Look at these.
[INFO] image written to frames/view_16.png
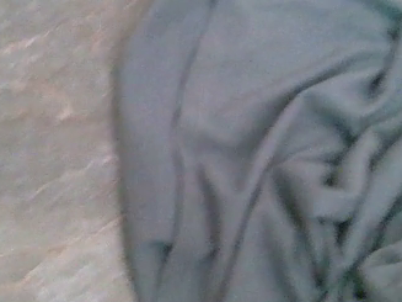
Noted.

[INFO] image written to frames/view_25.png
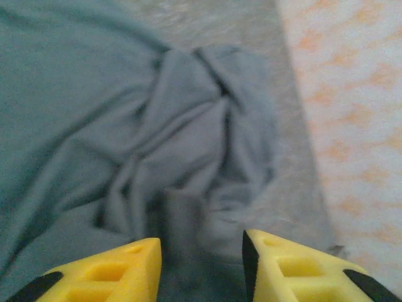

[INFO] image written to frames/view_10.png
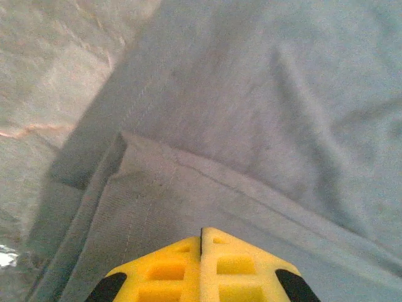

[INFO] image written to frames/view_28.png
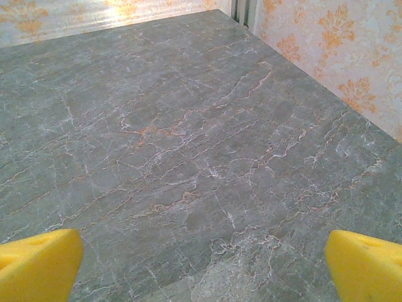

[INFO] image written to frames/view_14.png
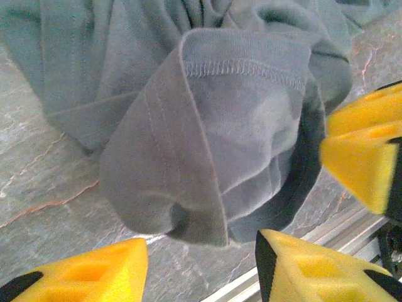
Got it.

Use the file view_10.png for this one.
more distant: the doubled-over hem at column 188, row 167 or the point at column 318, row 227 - the point at column 318, row 227
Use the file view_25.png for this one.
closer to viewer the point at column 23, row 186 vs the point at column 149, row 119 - the point at column 23, row 186
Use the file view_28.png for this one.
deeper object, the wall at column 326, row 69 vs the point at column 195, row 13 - the point at column 195, row 13
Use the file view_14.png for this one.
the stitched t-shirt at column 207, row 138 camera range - 96 millimetres
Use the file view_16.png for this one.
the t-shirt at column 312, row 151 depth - 338 millimetres
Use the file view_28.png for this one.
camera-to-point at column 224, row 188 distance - 190 millimetres
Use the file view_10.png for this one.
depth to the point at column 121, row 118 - 108 millimetres
